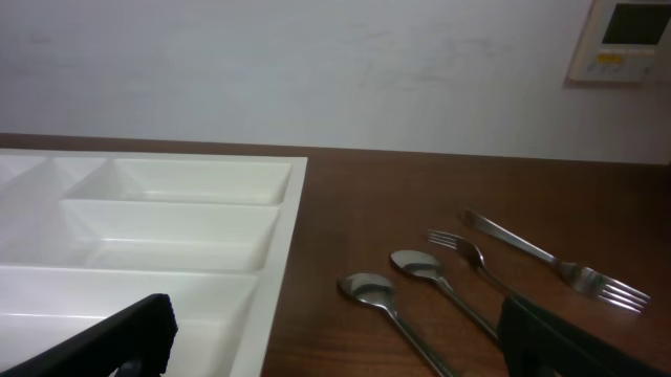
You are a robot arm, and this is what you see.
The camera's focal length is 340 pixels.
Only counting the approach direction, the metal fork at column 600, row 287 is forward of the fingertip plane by 19 cm.
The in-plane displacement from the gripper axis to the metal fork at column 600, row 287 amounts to 26 cm right and 16 cm down.
